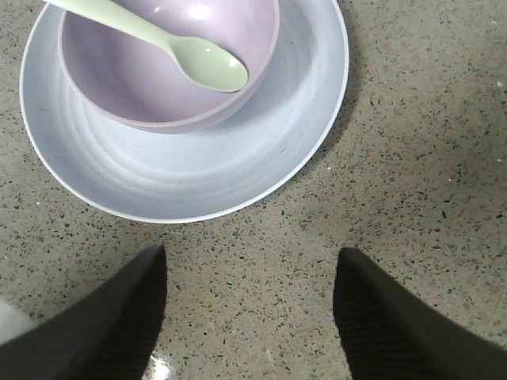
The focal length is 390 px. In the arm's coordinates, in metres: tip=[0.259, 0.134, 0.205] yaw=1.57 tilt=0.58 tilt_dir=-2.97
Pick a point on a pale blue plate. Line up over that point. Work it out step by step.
Pale blue plate: pixel (262, 150)
Spot straight below the gripper: (270, 264)
Offset right in the picture ≈ -0.006 m
Offset up in the picture ≈ 0.075 m
Picture right, in the arm's axes = (cos(yaw), sin(yaw)) = (cos(1.57), sin(1.57)) = (0.001, 1.000)
Picture up, in the arm's axes = (-sin(yaw), cos(yaw)) = (-1.000, 0.001)
Move = offset right · picture right + offset up · picture up = -0.006 · (0.001, 1.000) + 0.075 · (-1.000, 0.001) = (-0.075, -0.006) m
New position = tip + move = (0.259, 0.134) + (-0.075, -0.006) = (0.184, 0.128) m
Distance to move = √((-0.075)² + (-0.006)²) = 0.075 m
Lined up before the move (within 0.02 m)? 0.075 ≥ 0.02, so no
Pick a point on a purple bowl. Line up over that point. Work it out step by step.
Purple bowl: pixel (159, 70)
Spot straight below the gripper: (270, 264)
Offset right in the picture ≈ -0.082 m
Offset up in the picture ≈ 0.137 m
Picture right, in the arm's axes = (cos(yaw), sin(yaw)) = (cos(1.57), sin(1.57)) = (0.001, 1.000)
Picture up, in the arm's axes = (-sin(yaw), cos(yaw)) = (-1.000, 0.001)
Move = offset right · picture right + offset up · picture up = -0.082 · (0.001, 1.000) + 0.137 · (-1.000, 0.001) = (-0.137, -0.082) m
New position = tip + move = (0.259, 0.134) + (-0.137, -0.082) = (0.122, 0.052) m
Distance to move = √((-0.137)² + (-0.082)²) = 0.160 m
Lined up before the move (within 0.02 m)? 0.160 ≥ 0.02, so no
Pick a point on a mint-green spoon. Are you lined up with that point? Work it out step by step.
Mint-green spoon: pixel (178, 50)
Spot straight below the gripper: (270, 264)
Offset right in the picture ≈ -0.060 m
Offset up in the picture ≈ 0.138 m
Picture right, in the arm's axes = (cos(yaw), sin(yaw)) = (cos(1.57), sin(1.57)) = (0.001, 1.000)
Picture up, in the arm's axes = (-sin(yaw), cos(yaw)) = (-1.000, 0.001)
Move = offset right · picture right + offset up · picture up = -0.060 · (0.001, 1.000) + 0.138 · (-1.000, 0.001) = (-0.138, -0.060) m
New position = tip + move = (0.259, 0.134) + (-0.138, -0.060) = (0.121, 0.074) m
Distance to move = √((-0.138)² + (-0.060)²) = 0.150 m
Lined up (within 0.02 m)? 0.150 ≥ 0.02, so no
